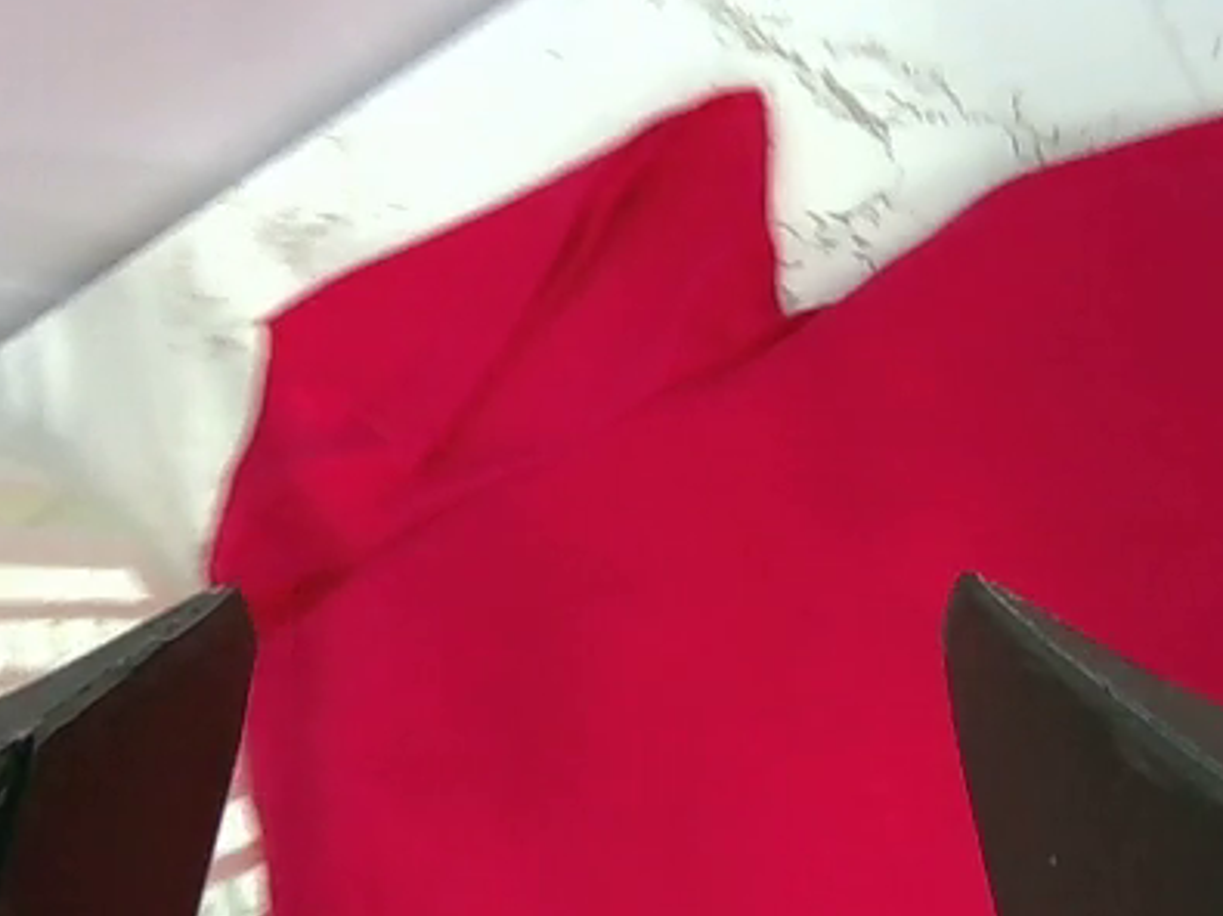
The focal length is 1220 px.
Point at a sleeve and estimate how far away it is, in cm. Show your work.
Pixel: (475, 351)
Opposite edges: (430, 238), (549, 452)
Apparent span = √((549 - 430)² + (452 - 238)²) = 245 px
Physical span ≈ 7.9 cm
Depth = focal length × physical span / apparent span = 1220 × 7.9 / 245 = 39.3 cm
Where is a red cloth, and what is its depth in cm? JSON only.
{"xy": [599, 543], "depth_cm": 36.0}
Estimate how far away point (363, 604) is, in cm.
38.6
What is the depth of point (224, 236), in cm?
41.9
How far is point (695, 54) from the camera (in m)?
0.355
